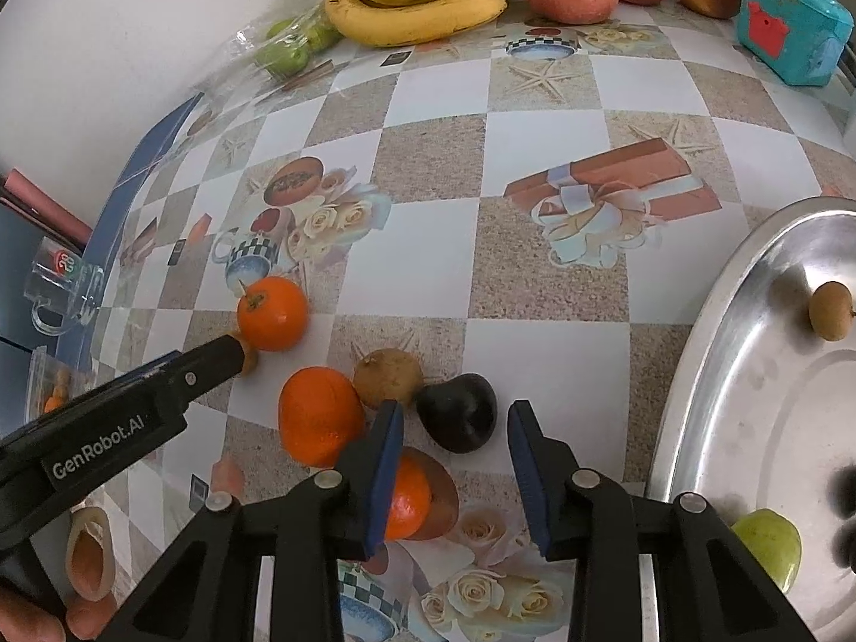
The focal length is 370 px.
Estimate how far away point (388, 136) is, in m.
0.20
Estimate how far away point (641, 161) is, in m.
0.15
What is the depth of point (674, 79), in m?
0.16
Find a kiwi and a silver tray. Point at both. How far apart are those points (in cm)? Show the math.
Kiwi: pixel (388, 374), depth: about 13.1 cm
Silver tray: pixel (759, 379), depth: about 10.6 cm
Gap across the image: about 14.6 cm
Depth gap = 13.1 - 10.6 = 2.5 cm
Total distance = sqrt(gap across the image^2 + depth gap^2) = sqrt(14.6^2 + 2.5^2) = 14.8 cm
